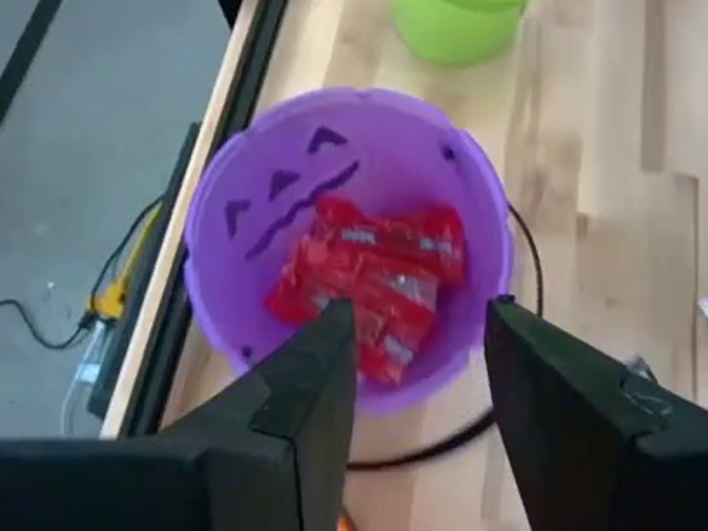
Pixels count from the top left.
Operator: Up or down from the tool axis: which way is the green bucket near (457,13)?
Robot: Up.
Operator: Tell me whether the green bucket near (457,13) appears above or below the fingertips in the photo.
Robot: Above.
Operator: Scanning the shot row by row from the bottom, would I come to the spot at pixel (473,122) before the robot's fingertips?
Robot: No.
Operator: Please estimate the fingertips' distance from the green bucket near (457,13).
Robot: ~33.9 cm.
